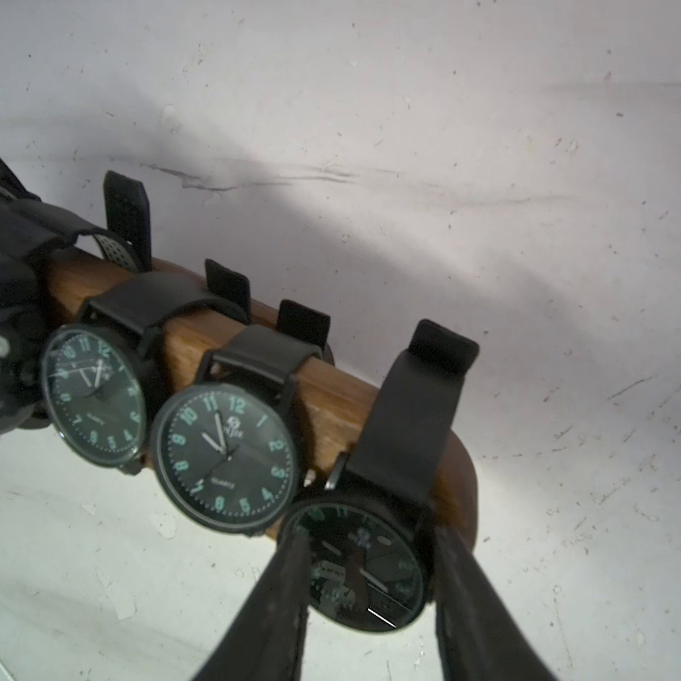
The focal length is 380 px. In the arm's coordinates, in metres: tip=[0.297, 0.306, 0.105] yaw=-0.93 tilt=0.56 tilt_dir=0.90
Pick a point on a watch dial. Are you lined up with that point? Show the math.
Watch dial: pixel (368, 573)
Going straight down, the gripper lands at: (368, 550)
Gap right in the image ≈ 0.001 m
Gap up in the image ≈ -0.002 m
Image right, in the arm's axes = (cos(yaw), sin(yaw)) = (cos(-0.93), sin(-0.93)) = (0.598, -0.802)
Image up, in the arm's axes = (-sin(yaw), cos(yaw)) = (0.802, 0.598)
Move = gap right × image right + gap up × image up = 0.001 × (0.598, -0.802) + (-0.002) × (0.802, 0.598) = (-0.001, -0.002) m
Goal = tip + move = (0.297, 0.306) + (-0.001, -0.002) = (0.296, 0.304) m
Length of the move = √((-0.001)² + (-0.002)²) = 0.002 m
Lined up (within 0.02 m)? 0.002 < 0.02, so yes
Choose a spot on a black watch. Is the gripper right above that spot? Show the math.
Black watch: pixel (103, 381)
Going straight down, the gripper lands at: (368, 550)
Gap right in the image ≈ -0.067 m
Gap up in the image ≈ 0.039 m
Image right, in the arm's axes = (cos(yaw), sin(yaw)) = (cos(-0.93), sin(-0.93)) = (0.598, -0.802)
Image up, in the arm's axes = (-sin(yaw), cos(yaw)) = (0.802, 0.598)
Move = gap right × image right + gap up × image up = -0.067 × (0.598, -0.802) + 0.039 × (0.802, 0.598) = (-0.009, 0.077) m
Goal = tip + move = (0.297, 0.306) + (-0.009, 0.077) = (0.288, 0.383) m
Length of the move = √((-0.009)² + 0.077²) = 0.078 m
Lined up (within 0.02 m)? 0.078 ≥ 0.02, so no
